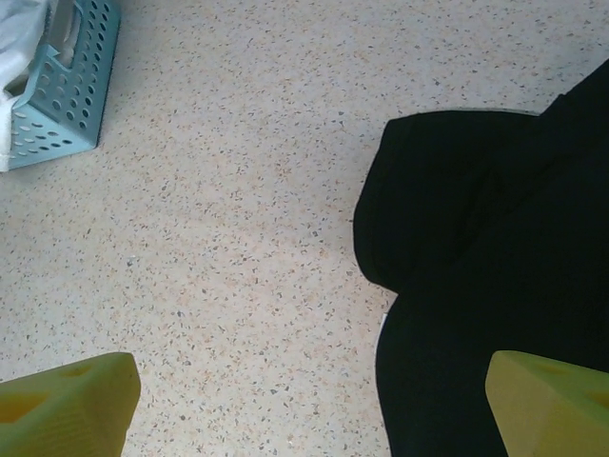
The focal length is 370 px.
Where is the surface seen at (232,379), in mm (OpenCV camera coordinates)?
(-51, 103, 260)

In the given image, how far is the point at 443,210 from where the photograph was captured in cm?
22.5

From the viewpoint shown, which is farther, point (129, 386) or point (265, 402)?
point (265, 402)

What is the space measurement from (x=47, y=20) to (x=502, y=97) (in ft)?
1.273

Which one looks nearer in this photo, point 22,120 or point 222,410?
point 222,410

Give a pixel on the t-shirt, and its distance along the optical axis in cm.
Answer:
[495,257], 17.8 cm

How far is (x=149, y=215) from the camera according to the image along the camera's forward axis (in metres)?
0.332

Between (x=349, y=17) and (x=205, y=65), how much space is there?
0.490 ft

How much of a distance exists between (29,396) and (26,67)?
0.345 m

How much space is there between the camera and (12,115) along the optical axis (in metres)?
0.321

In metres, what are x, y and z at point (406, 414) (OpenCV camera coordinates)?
(0.053, 0.096, 0.195)

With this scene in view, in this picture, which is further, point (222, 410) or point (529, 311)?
point (222, 410)

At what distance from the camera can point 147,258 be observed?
12.48 inches

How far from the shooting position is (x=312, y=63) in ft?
1.094

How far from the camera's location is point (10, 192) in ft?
1.314

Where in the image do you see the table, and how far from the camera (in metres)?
(219, 219), 0.308 metres

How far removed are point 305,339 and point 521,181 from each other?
0.163 m

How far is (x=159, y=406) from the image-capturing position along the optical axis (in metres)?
0.270

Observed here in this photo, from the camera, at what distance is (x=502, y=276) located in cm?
17.4
